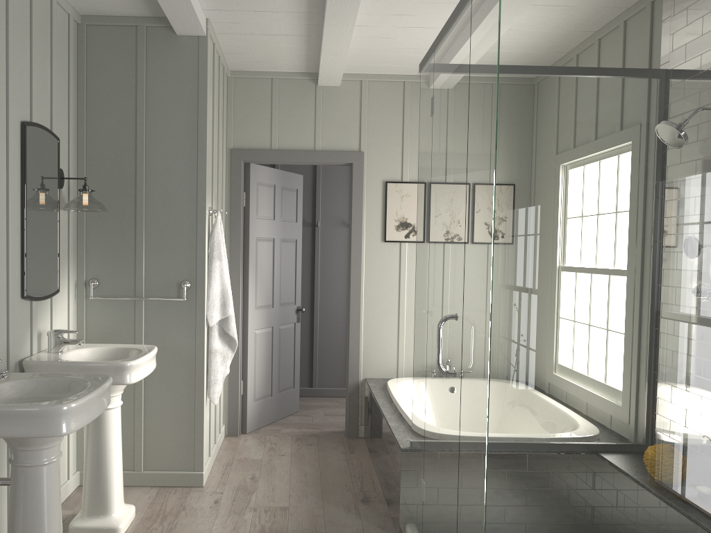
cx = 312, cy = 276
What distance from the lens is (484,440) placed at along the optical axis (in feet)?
6.14

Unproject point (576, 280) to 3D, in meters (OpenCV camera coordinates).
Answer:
(0.79, 0.01, 1.83)

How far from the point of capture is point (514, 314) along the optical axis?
183 cm

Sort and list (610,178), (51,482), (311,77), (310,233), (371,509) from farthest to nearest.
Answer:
(310,233) → (311,77) → (371,509) → (51,482) → (610,178)

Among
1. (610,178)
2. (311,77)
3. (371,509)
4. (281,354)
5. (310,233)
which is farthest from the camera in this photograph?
(310,233)

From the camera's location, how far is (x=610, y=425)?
185 centimetres

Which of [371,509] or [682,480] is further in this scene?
[371,509]

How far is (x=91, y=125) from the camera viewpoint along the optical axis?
11.8ft

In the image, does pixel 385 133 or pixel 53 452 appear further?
pixel 385 133

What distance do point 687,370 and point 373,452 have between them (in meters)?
2.60

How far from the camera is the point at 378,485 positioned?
12.4 feet

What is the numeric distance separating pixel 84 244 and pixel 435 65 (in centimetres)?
223

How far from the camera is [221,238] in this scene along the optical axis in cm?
378

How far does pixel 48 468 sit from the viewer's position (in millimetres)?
2297

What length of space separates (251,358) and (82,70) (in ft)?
7.76

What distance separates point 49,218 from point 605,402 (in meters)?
2.70

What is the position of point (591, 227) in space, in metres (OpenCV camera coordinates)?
(0.83, -0.14, 1.83)

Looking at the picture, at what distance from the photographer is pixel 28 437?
207cm

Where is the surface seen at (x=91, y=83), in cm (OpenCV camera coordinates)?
(-130, -113, 360)

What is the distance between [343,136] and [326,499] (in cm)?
261

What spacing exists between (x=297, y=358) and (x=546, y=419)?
12.1 ft

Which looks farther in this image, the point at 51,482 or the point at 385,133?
the point at 385,133

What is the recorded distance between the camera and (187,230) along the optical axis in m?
3.65
